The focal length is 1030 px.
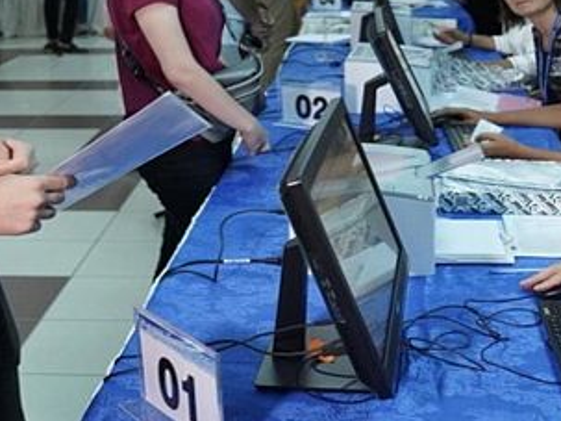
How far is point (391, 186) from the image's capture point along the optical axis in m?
1.76

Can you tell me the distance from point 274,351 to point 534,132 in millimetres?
1648

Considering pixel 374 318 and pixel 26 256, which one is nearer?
pixel 374 318

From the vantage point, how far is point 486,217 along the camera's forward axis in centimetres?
210

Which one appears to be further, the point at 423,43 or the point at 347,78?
the point at 423,43

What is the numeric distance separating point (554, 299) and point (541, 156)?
0.93 metres

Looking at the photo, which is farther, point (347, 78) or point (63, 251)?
point (63, 251)

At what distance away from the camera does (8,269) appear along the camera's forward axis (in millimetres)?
3827

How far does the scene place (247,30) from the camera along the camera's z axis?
3.70 meters

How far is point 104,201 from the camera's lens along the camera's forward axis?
460 cm

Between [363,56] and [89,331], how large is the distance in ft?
3.90

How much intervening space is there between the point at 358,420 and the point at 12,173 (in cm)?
56

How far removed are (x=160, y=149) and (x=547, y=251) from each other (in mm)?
751

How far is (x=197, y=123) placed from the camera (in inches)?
62.5

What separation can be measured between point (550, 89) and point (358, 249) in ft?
7.33

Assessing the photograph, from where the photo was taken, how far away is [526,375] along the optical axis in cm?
145

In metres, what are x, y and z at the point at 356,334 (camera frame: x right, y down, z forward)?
(0.09, 0.15, 1.26)

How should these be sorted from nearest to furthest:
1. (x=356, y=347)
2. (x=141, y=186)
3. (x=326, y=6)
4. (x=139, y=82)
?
(x=356, y=347) < (x=139, y=82) < (x=141, y=186) < (x=326, y=6)

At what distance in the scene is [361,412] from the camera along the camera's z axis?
1371 mm

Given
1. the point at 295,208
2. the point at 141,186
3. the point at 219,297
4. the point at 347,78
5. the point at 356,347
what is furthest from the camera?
the point at 141,186

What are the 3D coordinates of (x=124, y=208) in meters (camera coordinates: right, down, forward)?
(-0.65, -0.01, 4.49)

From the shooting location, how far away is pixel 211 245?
202cm

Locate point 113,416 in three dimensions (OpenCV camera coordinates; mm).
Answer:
(-213, 265, 1398)
